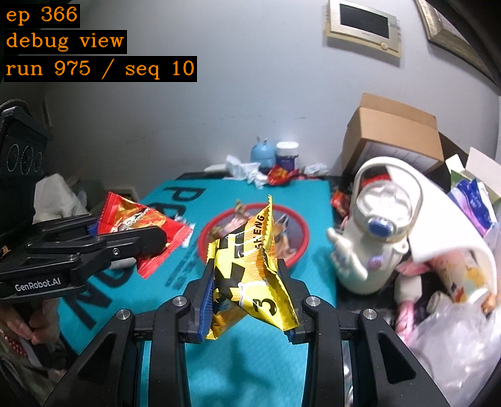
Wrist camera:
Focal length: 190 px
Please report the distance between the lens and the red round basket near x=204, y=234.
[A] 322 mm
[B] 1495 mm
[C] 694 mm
A
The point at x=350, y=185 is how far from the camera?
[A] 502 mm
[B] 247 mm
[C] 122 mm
A
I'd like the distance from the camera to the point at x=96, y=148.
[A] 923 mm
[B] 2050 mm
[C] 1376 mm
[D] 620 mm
A
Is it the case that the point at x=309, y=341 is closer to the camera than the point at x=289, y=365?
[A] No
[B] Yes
B
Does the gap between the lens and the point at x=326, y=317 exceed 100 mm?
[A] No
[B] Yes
A
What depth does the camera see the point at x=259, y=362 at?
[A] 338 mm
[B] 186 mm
B
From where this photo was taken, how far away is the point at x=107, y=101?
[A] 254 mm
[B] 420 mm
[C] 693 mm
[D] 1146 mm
C
